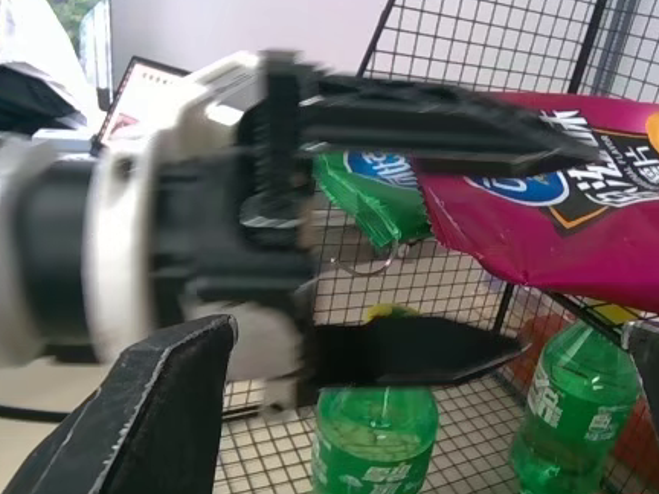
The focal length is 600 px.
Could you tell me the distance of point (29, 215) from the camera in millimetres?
144

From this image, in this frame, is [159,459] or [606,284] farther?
[606,284]

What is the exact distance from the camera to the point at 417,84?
0.517 ft

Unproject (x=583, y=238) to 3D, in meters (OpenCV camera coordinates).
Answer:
(0.071, -0.002, 0.162)

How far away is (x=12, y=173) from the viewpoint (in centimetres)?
14.8

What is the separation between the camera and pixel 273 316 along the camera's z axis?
13.3 cm

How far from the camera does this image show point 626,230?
16.3 cm

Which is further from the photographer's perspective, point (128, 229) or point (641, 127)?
point (641, 127)

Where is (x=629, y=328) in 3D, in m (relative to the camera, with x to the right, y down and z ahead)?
(0.050, 0.013, 0.095)

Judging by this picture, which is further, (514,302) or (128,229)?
(514,302)

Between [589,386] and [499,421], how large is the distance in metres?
0.128

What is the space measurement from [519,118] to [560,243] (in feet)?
0.119

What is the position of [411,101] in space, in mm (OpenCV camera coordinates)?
(20, -36, 148)

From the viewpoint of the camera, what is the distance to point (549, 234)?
0.537 feet

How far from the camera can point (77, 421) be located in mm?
68

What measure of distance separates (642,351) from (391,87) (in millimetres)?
92

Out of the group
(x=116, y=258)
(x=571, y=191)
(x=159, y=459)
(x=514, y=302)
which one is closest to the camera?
(x=159, y=459)

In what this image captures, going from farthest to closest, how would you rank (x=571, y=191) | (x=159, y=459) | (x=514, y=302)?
(x=514, y=302)
(x=571, y=191)
(x=159, y=459)

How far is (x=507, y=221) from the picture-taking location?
16.6 centimetres

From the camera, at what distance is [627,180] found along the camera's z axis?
18.9 cm

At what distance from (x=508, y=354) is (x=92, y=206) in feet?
0.416

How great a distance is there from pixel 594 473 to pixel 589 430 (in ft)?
0.151
